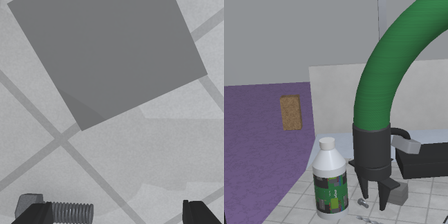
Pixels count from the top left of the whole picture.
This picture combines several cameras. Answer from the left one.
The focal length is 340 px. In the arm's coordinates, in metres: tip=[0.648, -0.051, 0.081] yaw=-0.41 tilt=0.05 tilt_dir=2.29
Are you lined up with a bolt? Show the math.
Bolt: at (58, 210)
Where the gripper would land: (121, 186)
Gap right in the image: about -0.023 m
Gap up in the image: about -0.005 m
Image right, in the arm's axes = (cos(yaw), sin(yaw)) = (cos(-0.41), sin(-0.41)) = (0.917, -0.399)
Image up, in the arm's axes = (-sin(yaw), cos(yaw)) = (0.399, 0.917)
Move = gap right * image right + gap up * image up = -0.023 * (0.917, -0.399) + (-0.005) * (0.399, 0.917) = (-0.023, 0.005) m
Target = tip + move = (0.648, -0.051) + (-0.023, 0.005) = (0.625, -0.046) m
Distance to move = sqrt((-0.023)^2 + 0.005^2) = 0.024 m
Lined up (within 0.02 m)? 0.024 >= 0.02, so no
